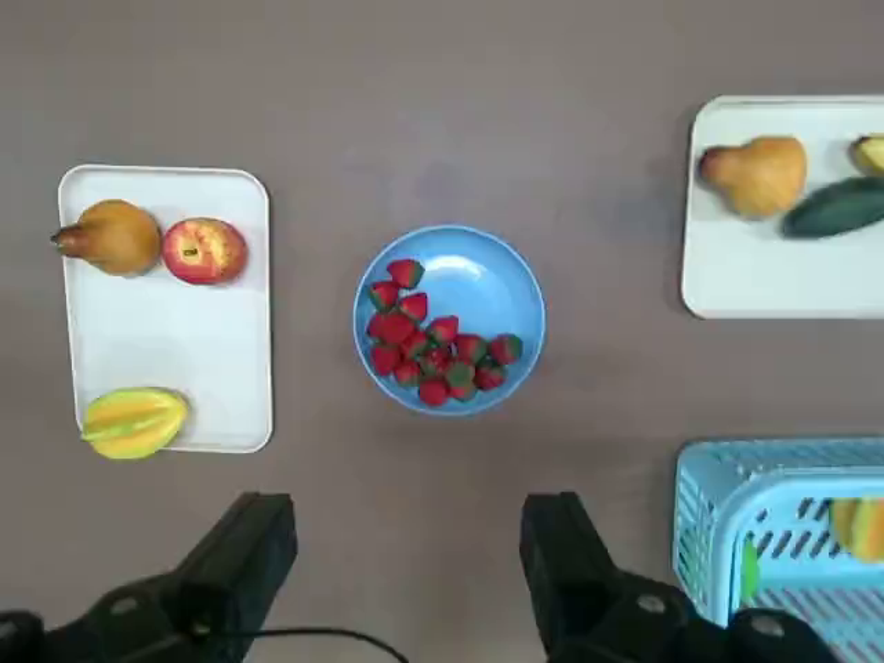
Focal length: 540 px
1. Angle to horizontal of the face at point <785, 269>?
0 deg
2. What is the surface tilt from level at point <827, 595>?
85 deg
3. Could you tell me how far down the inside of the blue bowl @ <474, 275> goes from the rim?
21 millimetres
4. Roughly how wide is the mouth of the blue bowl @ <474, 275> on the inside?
189 millimetres
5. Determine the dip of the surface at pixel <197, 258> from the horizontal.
3 deg
